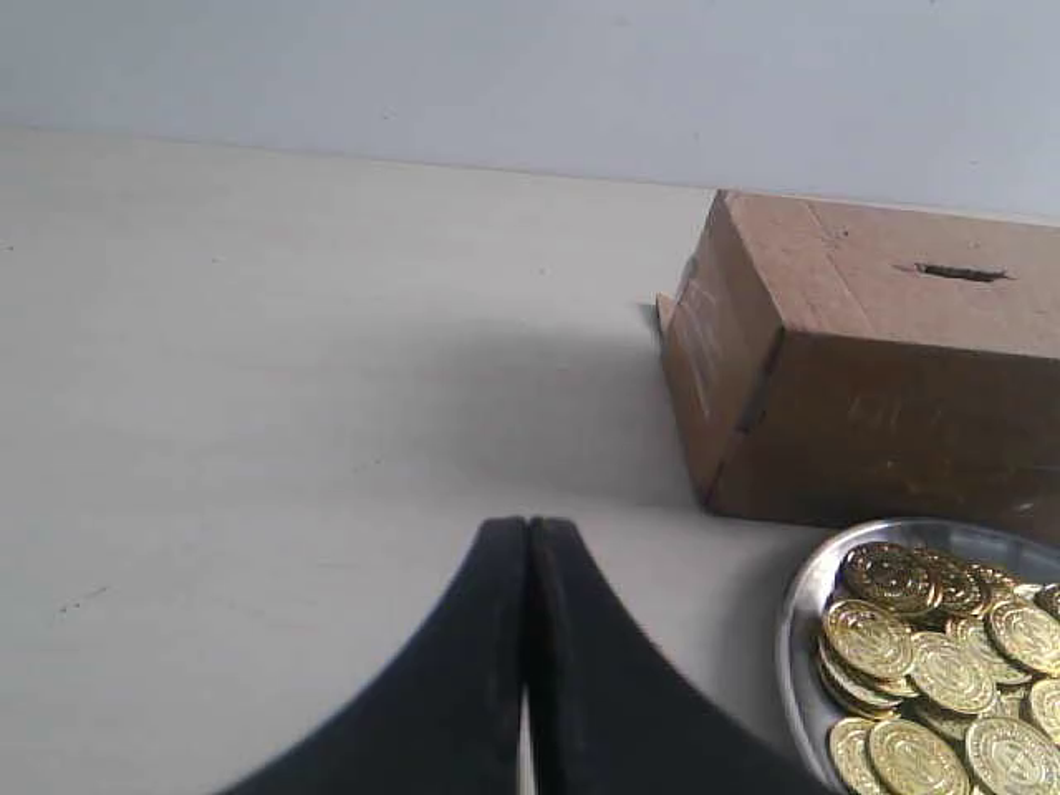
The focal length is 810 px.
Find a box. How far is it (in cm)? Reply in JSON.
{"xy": [863, 355], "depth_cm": 32.5}
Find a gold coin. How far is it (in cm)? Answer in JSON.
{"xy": [915, 762], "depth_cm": 28.4}
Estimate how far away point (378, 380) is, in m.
0.431
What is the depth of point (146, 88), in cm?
61.8
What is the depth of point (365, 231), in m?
0.564
